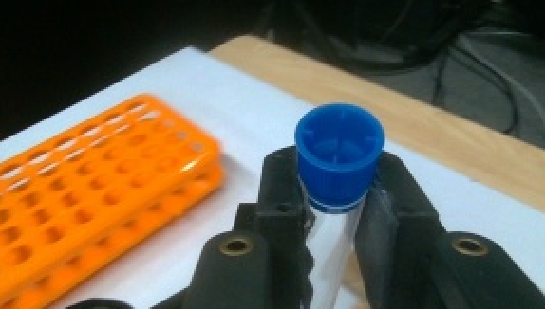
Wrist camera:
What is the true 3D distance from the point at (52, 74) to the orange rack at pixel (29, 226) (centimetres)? 89.0 cm
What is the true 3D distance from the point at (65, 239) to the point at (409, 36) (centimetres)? 146.7 cm
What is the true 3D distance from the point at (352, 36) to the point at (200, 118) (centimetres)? 121.3 cm
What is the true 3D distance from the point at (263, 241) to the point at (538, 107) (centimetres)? 161.2 cm
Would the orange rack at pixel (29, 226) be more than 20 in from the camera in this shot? no
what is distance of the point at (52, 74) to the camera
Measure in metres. 1.049 m
